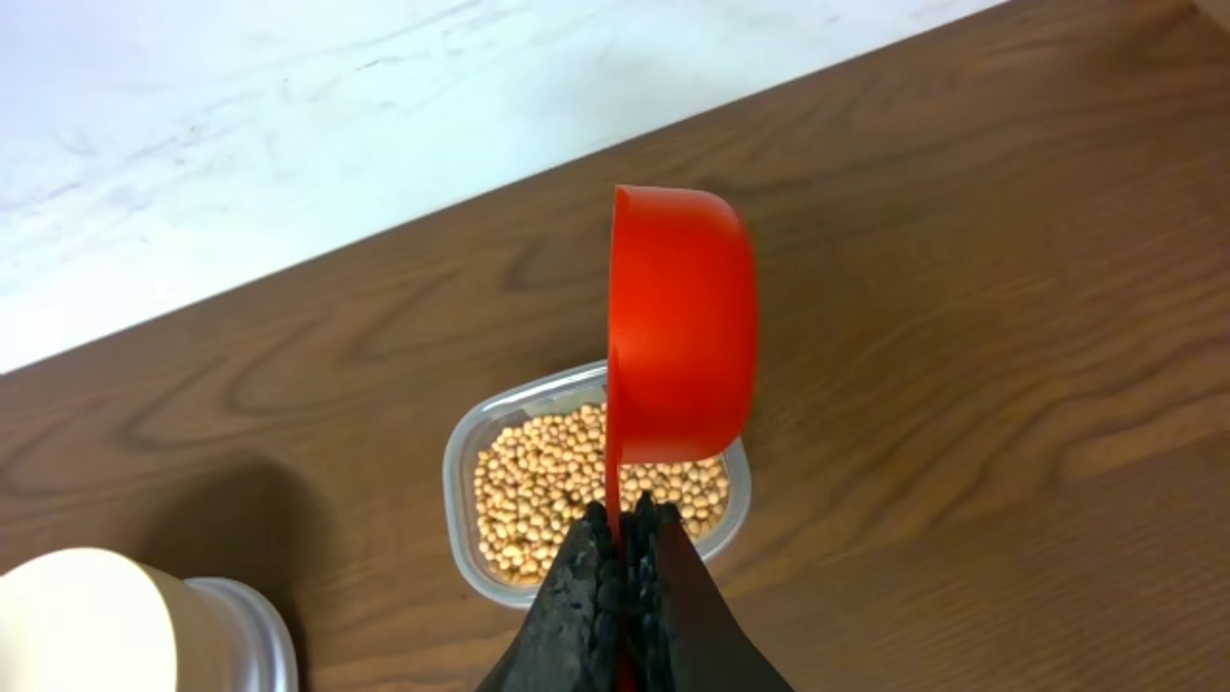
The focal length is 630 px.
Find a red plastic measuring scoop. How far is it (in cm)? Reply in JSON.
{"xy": [677, 329], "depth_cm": 9.2}
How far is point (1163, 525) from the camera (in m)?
0.330
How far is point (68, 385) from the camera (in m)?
0.522
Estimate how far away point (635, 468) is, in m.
0.353
